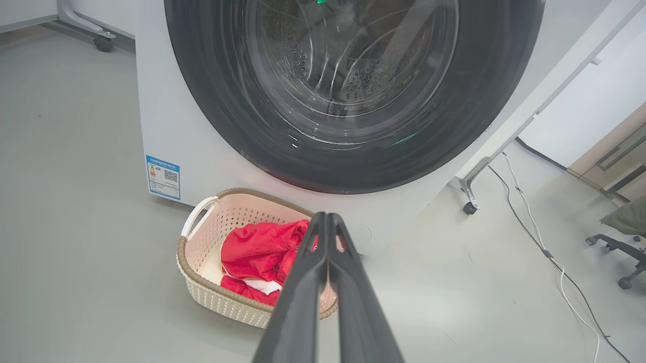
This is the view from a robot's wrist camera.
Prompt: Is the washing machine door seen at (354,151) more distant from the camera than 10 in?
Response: Yes.

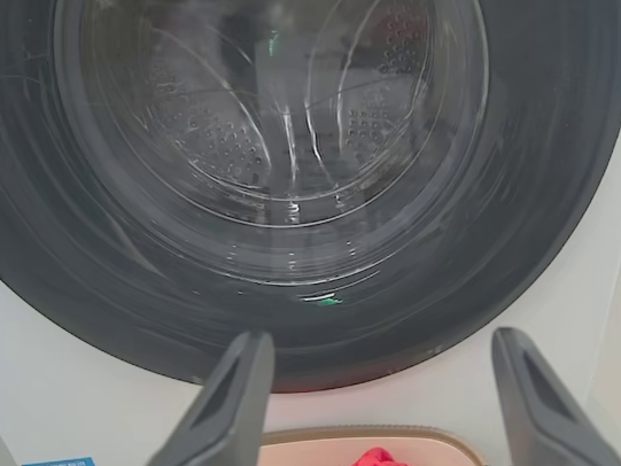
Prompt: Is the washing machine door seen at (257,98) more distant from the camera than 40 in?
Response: No.

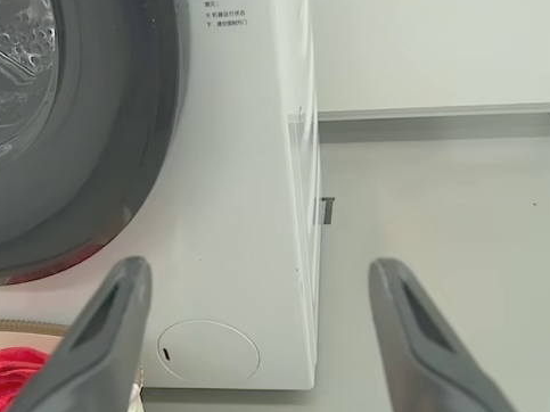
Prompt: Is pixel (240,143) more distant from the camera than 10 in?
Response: Yes.

